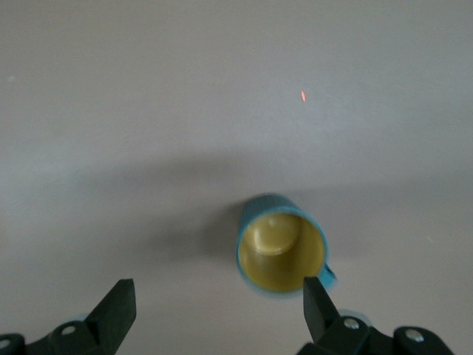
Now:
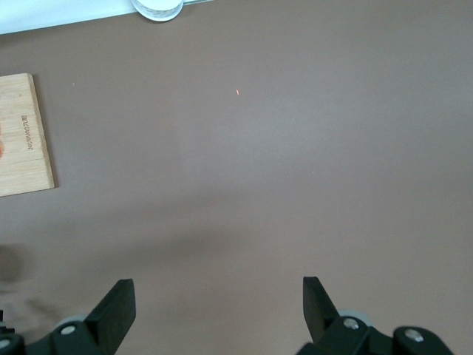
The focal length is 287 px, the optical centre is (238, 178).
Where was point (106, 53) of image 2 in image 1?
[62, 25]
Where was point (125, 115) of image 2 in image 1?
[98, 136]
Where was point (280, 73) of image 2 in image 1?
[379, 64]
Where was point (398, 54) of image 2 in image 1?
out of view
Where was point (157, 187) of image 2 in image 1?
[154, 262]
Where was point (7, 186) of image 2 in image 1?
out of view
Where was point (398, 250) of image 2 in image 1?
out of view
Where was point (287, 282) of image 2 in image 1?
out of view
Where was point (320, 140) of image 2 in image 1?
[444, 187]
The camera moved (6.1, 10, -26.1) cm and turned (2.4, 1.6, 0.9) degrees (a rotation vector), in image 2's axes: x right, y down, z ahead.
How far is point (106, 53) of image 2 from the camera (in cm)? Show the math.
In image 1: (62, 25)
Lens distortion: small
Corrected for the turn = (62, 25) rotated by (-2.4, -1.6, -0.9) degrees = (52, 40)
Shift in x = 52 − 106 = -54 px
Pixels from centre = 52 − 238 = -186 px
Depth = (focal length × move right − pixels from centre × move ahead) / shift = (287 × 6.1 − (-186) × (-26.1)) / (-54) = (1750.7 − 4854.6) / (-54) = -3103.9 / (-54) = 57.5 cm
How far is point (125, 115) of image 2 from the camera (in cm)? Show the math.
In image 1: (98, 136)
Lens distortion: small
Corrected for the turn = (98, 136) rotated by (-2.4, -1.6, -0.9) degrees = (88, 150)
Shift in x = 88 − 125 = -37 px
Pixels from centre = 88 − 238 = -150 px
Depth = (focal length × move right − pixels from centre × move ahead) / shift = (287 × 6.1 − (-150) × (-26.1)) / (-37) = (1750.7 − 3915) / (-37) = -2164.3 / (-37) = 58.5 cm
